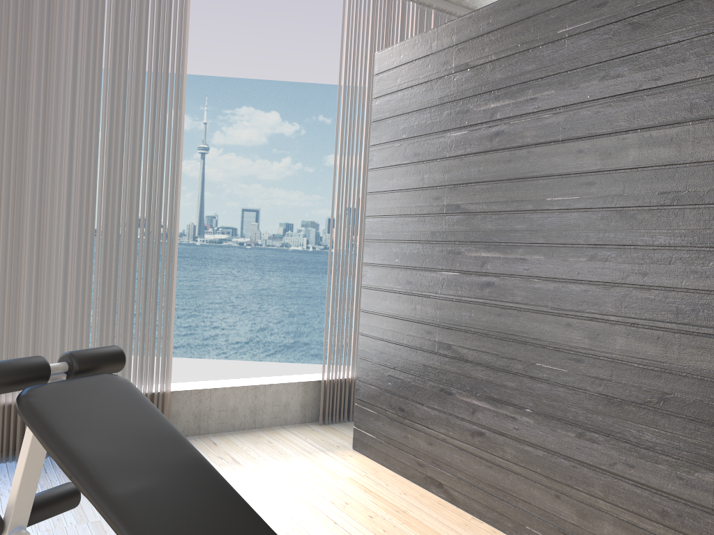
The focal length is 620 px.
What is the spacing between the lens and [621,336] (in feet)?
6.66

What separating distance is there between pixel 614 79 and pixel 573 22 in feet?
1.00

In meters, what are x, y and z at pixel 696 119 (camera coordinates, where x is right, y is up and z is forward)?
(1.01, 0.44, 1.85)

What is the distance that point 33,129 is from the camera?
113 inches

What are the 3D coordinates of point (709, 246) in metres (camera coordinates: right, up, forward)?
(1.03, 0.06, 1.80)

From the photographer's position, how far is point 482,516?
253 centimetres

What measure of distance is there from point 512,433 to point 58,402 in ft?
5.37

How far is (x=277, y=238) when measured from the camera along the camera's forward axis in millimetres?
32326

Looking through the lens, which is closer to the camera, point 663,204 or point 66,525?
point 663,204

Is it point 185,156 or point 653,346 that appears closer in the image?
point 653,346

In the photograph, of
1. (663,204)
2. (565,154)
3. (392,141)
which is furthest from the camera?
(392,141)

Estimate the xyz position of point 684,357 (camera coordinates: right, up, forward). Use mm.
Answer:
(981, -268, 1852)

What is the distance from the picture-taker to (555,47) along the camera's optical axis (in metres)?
2.30

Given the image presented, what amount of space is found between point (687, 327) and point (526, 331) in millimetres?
620

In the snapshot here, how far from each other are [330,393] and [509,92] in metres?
2.13

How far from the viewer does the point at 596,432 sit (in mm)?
2101

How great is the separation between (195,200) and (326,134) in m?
7.62

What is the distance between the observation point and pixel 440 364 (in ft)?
9.11

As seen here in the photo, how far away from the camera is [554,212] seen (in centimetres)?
227

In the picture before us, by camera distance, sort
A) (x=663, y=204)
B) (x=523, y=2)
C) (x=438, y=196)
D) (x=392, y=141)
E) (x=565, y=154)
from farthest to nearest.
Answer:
1. (x=392, y=141)
2. (x=438, y=196)
3. (x=523, y=2)
4. (x=565, y=154)
5. (x=663, y=204)

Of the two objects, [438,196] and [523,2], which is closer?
[523,2]

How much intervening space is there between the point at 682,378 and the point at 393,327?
1.47 metres

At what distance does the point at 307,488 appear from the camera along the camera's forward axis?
9.08 feet
